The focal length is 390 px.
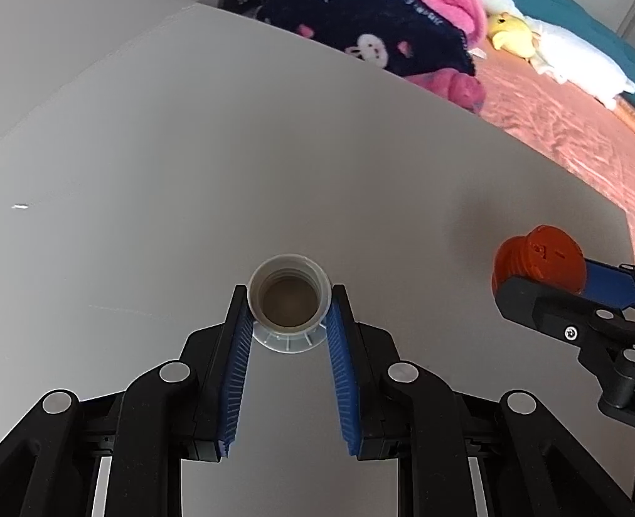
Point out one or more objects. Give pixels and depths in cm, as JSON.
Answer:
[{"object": "bare white worktop", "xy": [101, 222], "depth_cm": 17.9}, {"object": "yellow plush toy", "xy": [509, 32], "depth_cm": 103.9}, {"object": "navy rabbit-print blanket", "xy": [352, 1], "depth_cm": 37.4}, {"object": "bed", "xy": [603, 139], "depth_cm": 99.1}]

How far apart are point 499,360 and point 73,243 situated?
9.33 inches

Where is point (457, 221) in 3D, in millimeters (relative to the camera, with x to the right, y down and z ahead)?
(91, -22, 238)

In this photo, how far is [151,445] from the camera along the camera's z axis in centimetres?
5.9

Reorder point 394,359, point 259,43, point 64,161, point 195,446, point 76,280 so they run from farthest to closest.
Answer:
point 259,43 > point 64,161 > point 76,280 > point 394,359 > point 195,446

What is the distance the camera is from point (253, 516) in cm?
13.3

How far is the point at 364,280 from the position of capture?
0.201 metres

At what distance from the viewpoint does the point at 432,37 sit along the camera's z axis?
0.388 m

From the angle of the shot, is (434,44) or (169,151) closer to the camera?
(169,151)

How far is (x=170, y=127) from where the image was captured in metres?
0.221

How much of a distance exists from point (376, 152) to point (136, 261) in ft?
0.547

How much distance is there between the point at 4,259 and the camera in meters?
0.152

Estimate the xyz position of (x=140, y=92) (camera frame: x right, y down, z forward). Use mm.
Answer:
(-123, -114, 231)

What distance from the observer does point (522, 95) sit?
3.111 ft

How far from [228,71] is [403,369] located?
0.845ft

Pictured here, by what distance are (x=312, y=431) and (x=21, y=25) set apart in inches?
11.02

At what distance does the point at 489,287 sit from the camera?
21.9cm

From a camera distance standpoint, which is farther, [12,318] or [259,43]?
[259,43]
